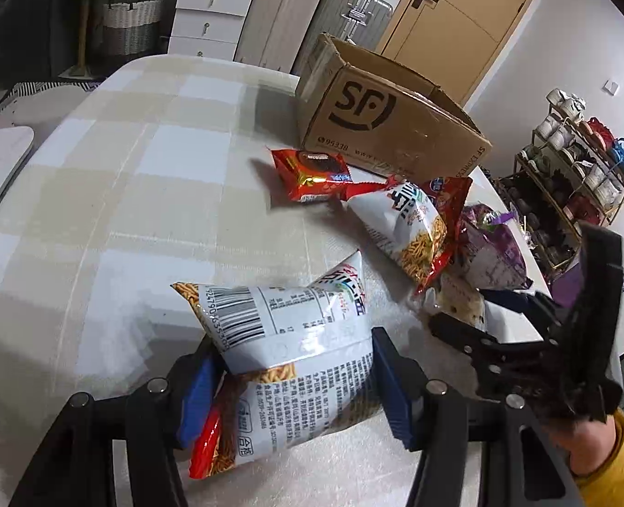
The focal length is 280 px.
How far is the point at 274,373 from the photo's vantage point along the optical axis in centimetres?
8.7

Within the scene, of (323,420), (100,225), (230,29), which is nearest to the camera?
(323,420)

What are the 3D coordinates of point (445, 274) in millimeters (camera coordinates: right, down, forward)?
(141, 21, 276)

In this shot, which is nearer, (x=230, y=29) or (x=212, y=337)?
(x=212, y=337)

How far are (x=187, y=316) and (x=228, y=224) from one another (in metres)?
0.09

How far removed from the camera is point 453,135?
1.038ft

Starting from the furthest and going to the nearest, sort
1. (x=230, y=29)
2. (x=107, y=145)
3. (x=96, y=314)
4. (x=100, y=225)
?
(x=230, y=29), (x=107, y=145), (x=100, y=225), (x=96, y=314)

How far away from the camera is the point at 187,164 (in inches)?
9.96

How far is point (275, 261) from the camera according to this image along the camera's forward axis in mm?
222

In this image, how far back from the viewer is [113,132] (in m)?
0.24

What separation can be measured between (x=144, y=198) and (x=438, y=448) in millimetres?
253

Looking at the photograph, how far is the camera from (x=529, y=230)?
5.330 ft

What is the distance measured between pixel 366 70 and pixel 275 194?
31.7cm

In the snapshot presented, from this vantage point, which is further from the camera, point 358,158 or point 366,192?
point 358,158

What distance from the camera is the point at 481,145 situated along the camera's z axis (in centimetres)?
33.3

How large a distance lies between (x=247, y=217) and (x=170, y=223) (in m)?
0.07

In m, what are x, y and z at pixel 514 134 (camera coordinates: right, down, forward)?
(2.053, -1.203, 2.124)

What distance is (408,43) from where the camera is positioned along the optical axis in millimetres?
2063

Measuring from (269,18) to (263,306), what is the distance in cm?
174.5

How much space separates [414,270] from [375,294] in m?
0.04

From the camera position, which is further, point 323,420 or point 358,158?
point 358,158

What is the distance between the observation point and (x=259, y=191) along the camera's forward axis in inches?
10.51

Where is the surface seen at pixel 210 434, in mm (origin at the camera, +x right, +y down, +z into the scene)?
(-36, 65, 82)
